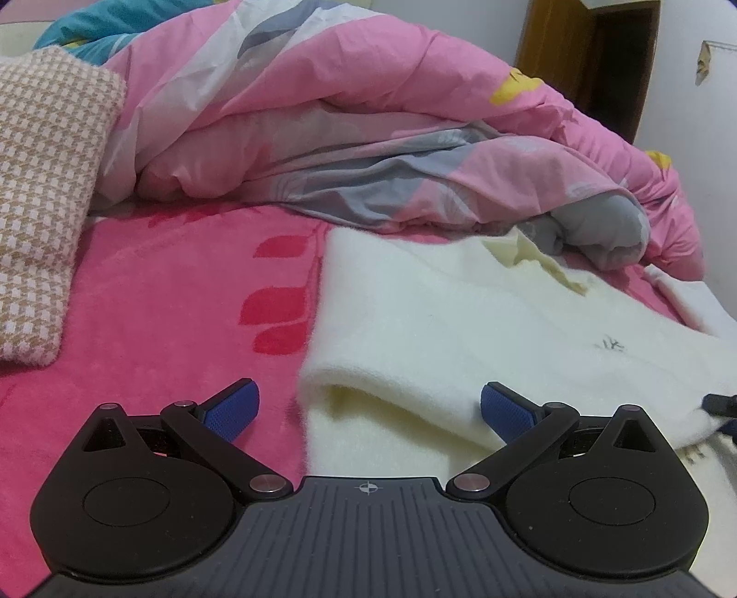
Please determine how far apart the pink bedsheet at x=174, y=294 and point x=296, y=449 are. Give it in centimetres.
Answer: About 14.9 centimetres.
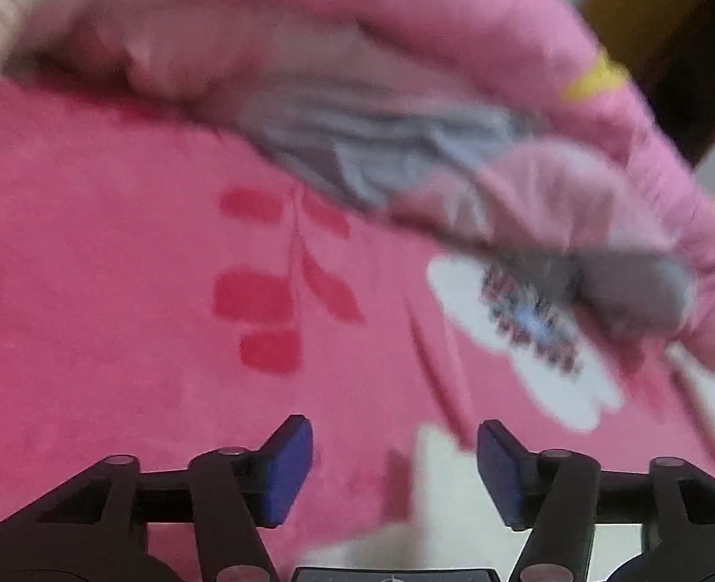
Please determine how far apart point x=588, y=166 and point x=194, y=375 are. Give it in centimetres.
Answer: About 43.8 centimetres.
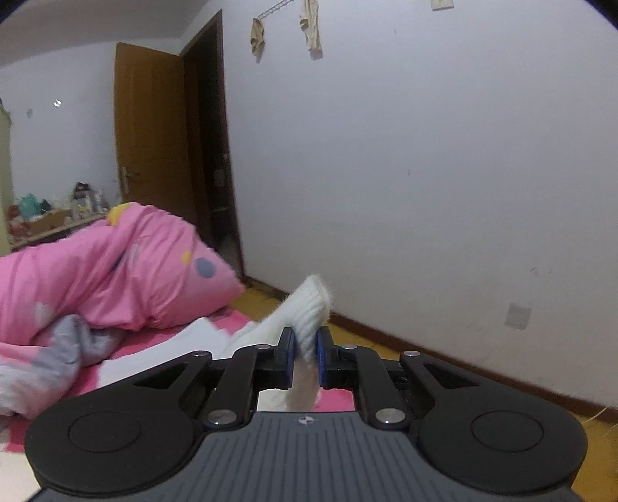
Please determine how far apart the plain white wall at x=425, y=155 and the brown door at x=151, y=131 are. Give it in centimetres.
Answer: About 200.9 centimetres.
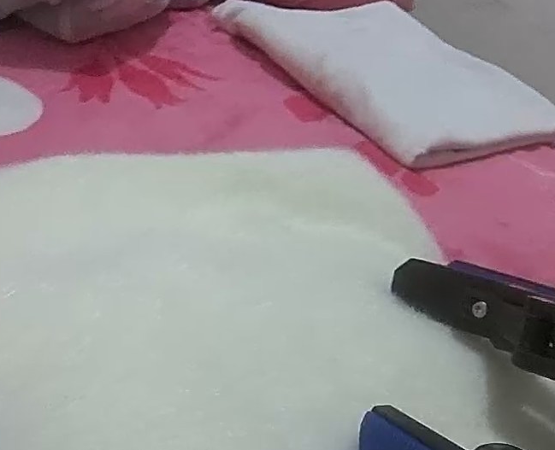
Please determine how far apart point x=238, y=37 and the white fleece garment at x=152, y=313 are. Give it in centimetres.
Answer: About 51.1 centimetres.
